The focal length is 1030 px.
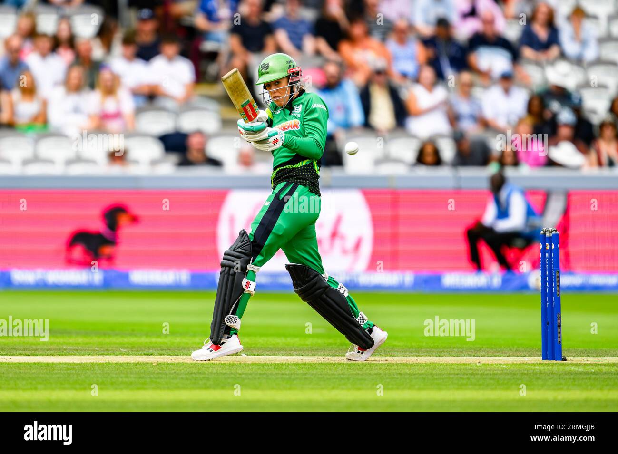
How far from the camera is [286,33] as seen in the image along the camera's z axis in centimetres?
2180

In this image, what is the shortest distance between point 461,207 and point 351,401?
35.4 feet

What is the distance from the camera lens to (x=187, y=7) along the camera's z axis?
23236 millimetres

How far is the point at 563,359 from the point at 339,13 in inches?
571

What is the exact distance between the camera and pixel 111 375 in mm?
7922

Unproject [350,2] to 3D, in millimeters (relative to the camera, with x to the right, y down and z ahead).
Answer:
(913, -4896, 22517)

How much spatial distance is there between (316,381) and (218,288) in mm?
1331

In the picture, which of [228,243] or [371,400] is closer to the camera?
[371,400]

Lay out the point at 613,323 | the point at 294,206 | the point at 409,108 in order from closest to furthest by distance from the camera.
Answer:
the point at 294,206, the point at 613,323, the point at 409,108

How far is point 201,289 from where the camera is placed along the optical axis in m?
17.3

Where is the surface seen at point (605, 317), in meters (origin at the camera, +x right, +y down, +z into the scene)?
(3.90, 1.19, 13.58)

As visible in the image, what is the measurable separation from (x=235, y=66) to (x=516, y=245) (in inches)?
264

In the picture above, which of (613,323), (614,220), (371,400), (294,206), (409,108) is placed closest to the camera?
(371,400)

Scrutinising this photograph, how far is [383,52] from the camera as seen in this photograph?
21985mm

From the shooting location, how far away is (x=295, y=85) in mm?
8844

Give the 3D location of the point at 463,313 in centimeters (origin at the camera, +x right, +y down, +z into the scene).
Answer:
(207, 117, 1387)

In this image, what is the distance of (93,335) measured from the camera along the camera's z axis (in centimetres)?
1093

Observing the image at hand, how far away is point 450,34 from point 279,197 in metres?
14.6

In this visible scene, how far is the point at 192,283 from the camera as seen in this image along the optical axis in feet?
56.8

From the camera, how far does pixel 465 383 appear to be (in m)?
7.77

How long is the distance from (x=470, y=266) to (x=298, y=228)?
30.2ft

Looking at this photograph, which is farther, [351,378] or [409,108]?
[409,108]

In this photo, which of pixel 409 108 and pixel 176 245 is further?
pixel 409 108
